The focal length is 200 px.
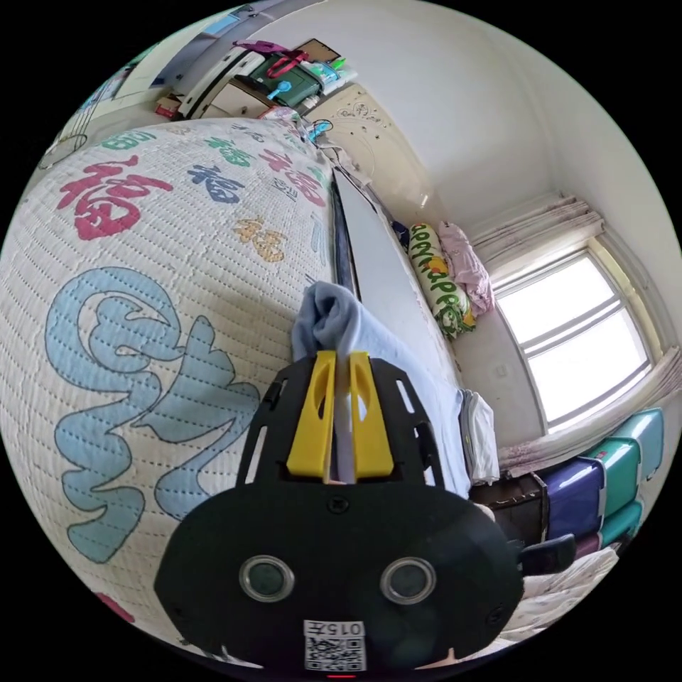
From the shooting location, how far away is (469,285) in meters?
1.974

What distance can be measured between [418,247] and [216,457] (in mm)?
2891

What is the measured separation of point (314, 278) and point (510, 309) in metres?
3.499

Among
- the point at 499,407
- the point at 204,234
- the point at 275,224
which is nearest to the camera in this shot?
the point at 204,234

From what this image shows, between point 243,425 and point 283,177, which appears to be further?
point 283,177

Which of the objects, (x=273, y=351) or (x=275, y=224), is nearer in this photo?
(x=273, y=351)

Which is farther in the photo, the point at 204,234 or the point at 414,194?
the point at 414,194

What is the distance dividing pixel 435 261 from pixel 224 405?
2606 mm

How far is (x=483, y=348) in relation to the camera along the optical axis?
2.332m

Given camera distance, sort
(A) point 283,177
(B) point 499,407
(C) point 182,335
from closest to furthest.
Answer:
(C) point 182,335 → (A) point 283,177 → (B) point 499,407

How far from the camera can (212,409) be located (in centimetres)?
17.1

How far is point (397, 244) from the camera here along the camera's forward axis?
210.8cm

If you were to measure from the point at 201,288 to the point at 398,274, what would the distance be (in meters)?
1.001

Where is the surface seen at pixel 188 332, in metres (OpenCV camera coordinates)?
(-0.166, -0.016, 0.177)

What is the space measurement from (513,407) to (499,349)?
30.66 inches

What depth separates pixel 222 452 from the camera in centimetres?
16.0

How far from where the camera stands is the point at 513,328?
239.4 centimetres

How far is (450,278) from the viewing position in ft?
6.673

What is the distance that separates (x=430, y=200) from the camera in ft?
8.177

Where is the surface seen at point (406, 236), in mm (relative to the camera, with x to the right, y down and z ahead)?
(916, -1603, 2543)

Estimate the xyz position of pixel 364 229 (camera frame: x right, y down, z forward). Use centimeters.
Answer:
(11.1, -60.3, 91.4)

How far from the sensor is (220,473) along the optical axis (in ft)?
0.490

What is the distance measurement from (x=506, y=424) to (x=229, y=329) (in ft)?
9.059
